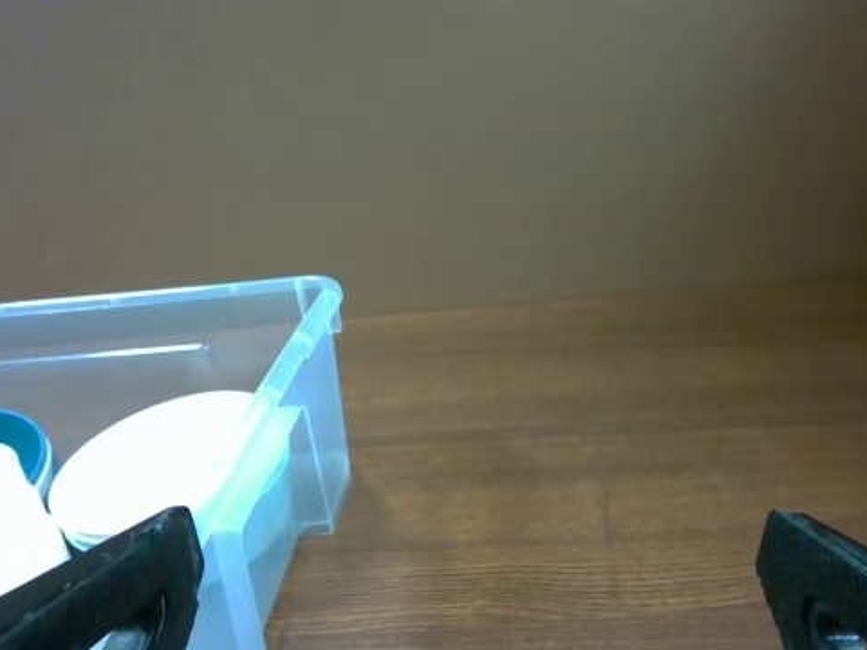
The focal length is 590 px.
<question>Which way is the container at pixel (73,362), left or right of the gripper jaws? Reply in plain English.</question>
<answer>That's left.</answer>
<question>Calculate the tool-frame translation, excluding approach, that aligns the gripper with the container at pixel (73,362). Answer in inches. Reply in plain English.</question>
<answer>Go 11 inches to the left and 4 inches down.</answer>
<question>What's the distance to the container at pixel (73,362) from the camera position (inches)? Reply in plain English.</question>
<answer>Estimated at 15 inches.</answer>
